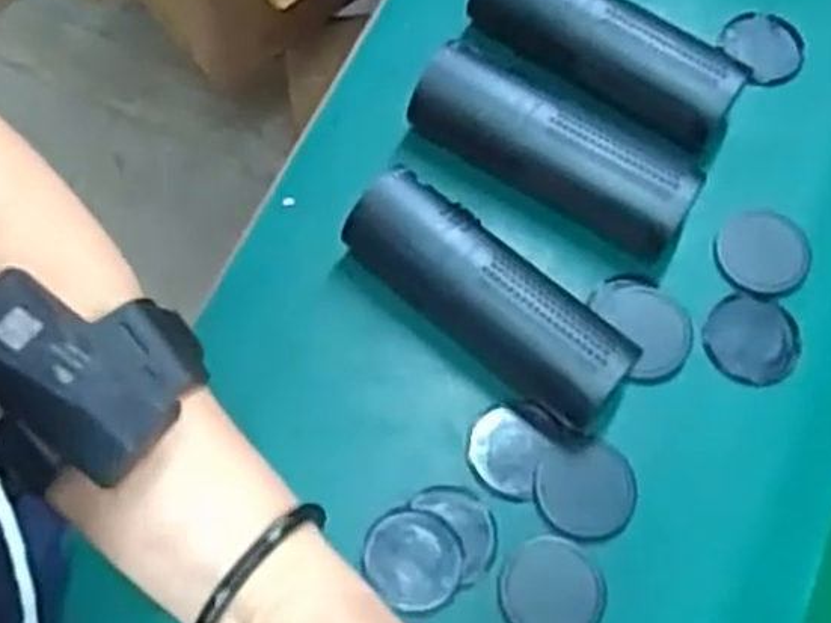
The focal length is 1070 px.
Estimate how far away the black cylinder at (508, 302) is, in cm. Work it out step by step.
Endpoints: (359, 197), (615, 402)
Physical size: about 17.5 cm
Size in pixels = sqrt((615 - 359)^2 + (402 - 197)^2) = 328 px
Depth = focal length * physical size / size in pixels = 1070 * 17.5 / 328 = 57.1 cm
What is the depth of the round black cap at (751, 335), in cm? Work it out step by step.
Endpoints: (701, 341), (801, 341)
Physical size: about 5.4 cm
Size in pixels = 801 - 701 = 100 px
Depth = focal length * physical size / size in pixels = 1070 * 5.4 / 100 = 57.8 cm
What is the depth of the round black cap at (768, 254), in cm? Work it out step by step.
Endpoints: (714, 254), (811, 254)
Physical size: about 5.5 cm
Size in pixels = 811 - 714 = 97 px
Depth = focal length * physical size / size in pixels = 1070 * 5.5 / 97 = 60.7 cm
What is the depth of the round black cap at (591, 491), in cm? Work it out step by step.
Endpoints: (533, 491), (637, 491)
Physical size: about 5.4 cm
Size in pixels = 637 - 533 = 104 px
Depth = focal length * physical size / size in pixels = 1070 * 5.4 / 104 = 55.6 cm
